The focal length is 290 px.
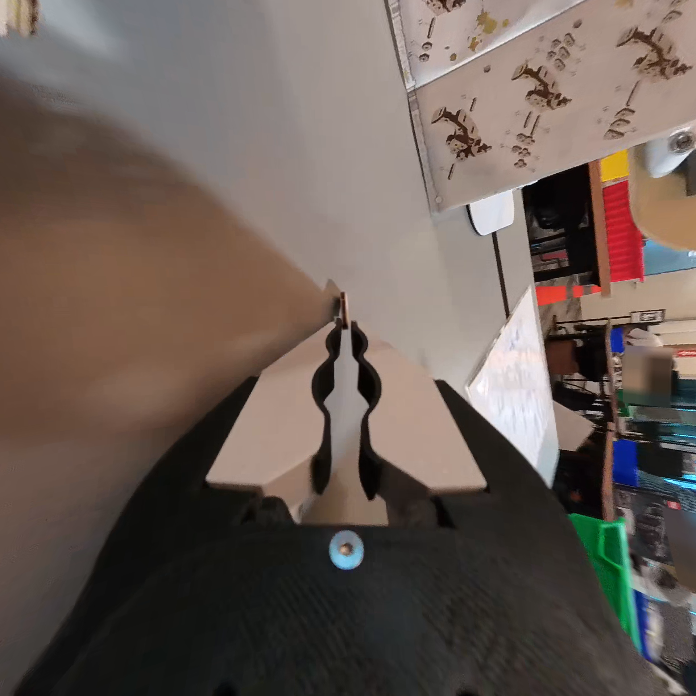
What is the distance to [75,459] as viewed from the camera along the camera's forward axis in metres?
0.082

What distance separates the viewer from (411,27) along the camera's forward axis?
0.203 metres

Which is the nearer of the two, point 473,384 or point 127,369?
point 127,369

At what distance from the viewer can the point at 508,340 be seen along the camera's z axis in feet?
1.199

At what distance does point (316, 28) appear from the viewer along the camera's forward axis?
155 mm

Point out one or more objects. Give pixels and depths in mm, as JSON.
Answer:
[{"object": "white table", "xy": [263, 150], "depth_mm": 130}, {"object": "whiteboard", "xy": [516, 380], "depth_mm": 384}]

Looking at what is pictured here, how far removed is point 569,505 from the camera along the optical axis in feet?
6.471

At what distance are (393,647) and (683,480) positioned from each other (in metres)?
3.297

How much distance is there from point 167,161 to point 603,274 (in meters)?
1.646

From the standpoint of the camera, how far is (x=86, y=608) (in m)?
0.046

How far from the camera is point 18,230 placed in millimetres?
76

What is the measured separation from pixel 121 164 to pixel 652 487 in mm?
2538

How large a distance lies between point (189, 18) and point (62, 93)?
0.061 metres

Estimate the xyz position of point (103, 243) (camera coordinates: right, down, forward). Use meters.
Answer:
(-0.074, -0.032, 0.089)

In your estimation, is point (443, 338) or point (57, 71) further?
point (443, 338)

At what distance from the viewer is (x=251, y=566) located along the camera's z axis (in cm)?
4.8

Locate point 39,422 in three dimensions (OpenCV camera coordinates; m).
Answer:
(-0.082, 0.020, 0.078)

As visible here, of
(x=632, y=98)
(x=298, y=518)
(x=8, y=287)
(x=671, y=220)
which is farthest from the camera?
(x=671, y=220)
